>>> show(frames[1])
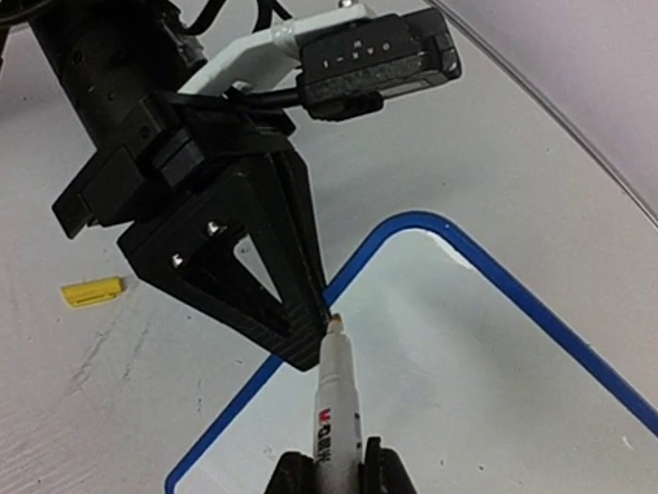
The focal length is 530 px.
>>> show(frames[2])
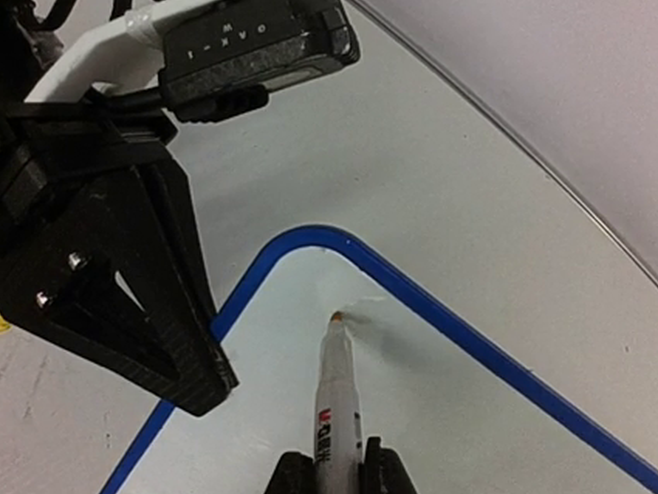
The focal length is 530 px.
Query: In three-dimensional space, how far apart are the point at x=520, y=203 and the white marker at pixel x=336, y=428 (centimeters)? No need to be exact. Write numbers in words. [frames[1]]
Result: Forty-one centimetres.
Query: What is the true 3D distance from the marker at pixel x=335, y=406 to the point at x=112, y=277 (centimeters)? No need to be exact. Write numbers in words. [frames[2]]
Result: Ten centimetres.
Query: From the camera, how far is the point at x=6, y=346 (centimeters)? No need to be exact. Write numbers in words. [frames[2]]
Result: Twenty-eight centimetres.
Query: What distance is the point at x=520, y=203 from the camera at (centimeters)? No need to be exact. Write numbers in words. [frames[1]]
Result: Forty-six centimetres.
